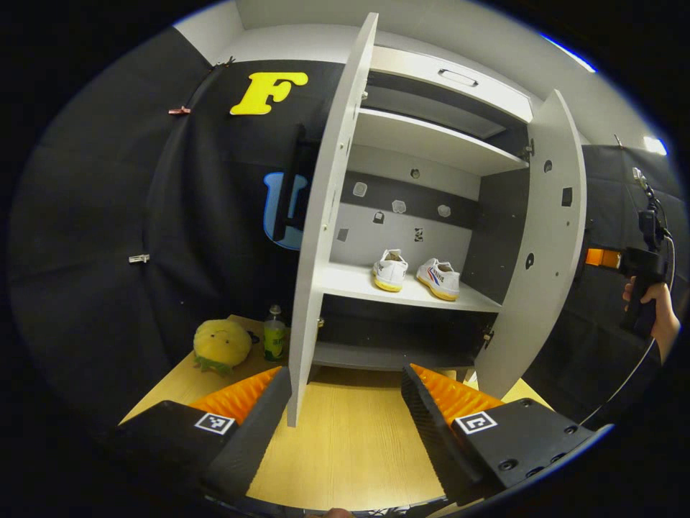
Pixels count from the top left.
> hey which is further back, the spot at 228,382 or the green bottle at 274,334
The green bottle at 274,334
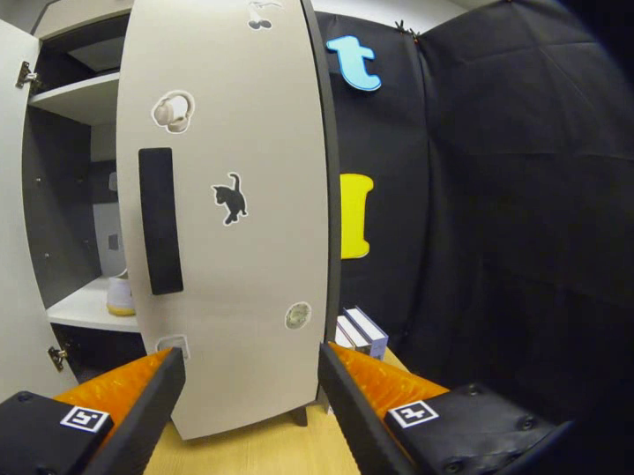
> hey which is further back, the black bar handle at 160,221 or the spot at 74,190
The spot at 74,190
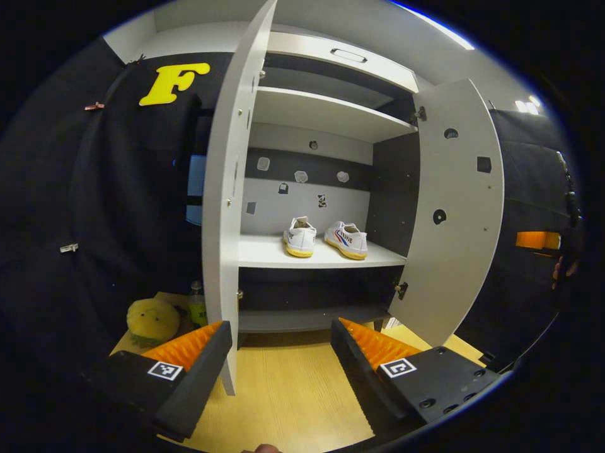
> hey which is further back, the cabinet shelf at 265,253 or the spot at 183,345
The cabinet shelf at 265,253
